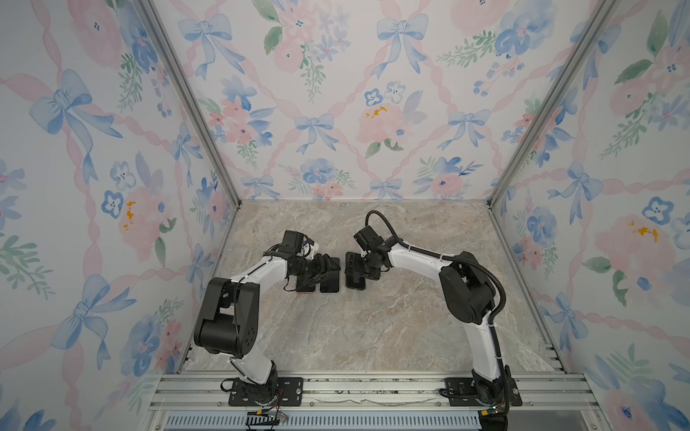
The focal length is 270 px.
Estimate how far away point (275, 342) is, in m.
0.85
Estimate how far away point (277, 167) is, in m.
1.13
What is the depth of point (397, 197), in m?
1.26
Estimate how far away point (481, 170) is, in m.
1.14
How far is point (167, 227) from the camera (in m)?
0.80
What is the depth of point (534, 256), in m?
1.00
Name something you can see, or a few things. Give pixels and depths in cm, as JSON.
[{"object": "aluminium rail frame", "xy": [291, 401], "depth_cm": 74.7}]
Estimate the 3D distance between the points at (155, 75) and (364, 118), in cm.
63.9
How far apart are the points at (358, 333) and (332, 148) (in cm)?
69.4
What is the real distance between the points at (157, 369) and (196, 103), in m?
0.84
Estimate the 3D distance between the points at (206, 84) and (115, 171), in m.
0.43
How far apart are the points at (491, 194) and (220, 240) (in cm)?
123.0
